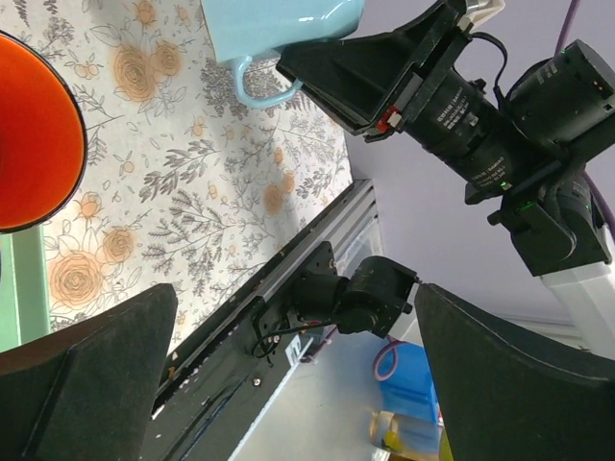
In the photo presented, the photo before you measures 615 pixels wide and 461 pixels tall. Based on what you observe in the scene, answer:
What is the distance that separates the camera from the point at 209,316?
0.418m

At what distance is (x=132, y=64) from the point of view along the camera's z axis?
1.106ft

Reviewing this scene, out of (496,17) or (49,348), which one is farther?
(496,17)

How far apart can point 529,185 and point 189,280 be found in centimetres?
30.6

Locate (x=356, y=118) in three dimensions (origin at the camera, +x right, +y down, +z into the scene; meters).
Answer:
(0.035, -0.082, 0.305)

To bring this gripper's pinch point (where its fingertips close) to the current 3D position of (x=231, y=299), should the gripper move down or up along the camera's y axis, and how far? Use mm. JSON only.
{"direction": "down", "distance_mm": 54}

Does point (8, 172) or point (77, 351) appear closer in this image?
point (77, 351)

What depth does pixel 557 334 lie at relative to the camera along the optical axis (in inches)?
29.00

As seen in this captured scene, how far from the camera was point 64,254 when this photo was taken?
0.958ft

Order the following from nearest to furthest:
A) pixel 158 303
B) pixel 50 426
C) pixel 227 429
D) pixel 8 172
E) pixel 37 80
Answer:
pixel 50 426
pixel 158 303
pixel 37 80
pixel 8 172
pixel 227 429

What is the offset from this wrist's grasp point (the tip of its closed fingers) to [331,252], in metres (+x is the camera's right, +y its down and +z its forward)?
(0.039, 0.012, 0.479)

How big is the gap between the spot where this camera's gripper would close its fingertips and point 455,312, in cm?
5.7

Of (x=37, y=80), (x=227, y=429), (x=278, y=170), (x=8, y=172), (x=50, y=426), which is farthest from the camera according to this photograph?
(x=278, y=170)

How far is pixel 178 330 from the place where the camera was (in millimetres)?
383

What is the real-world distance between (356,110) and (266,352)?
0.313 meters

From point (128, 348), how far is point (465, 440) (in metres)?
0.090

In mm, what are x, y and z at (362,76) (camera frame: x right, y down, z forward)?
(39, -110, 297)

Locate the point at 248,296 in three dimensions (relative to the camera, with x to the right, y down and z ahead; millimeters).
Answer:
(-68, 76, 474)

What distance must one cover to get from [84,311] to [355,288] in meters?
0.279

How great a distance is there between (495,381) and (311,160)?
52.5cm

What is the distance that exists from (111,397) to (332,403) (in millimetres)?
612

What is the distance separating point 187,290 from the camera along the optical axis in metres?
0.394

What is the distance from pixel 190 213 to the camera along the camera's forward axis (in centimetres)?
39.6

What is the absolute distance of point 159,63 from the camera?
1.185 ft

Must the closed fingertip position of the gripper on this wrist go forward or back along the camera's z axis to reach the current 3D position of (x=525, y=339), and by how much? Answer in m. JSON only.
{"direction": "back", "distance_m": 0.059}

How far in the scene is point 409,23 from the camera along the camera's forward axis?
0.961ft

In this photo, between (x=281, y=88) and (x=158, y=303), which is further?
(x=281, y=88)
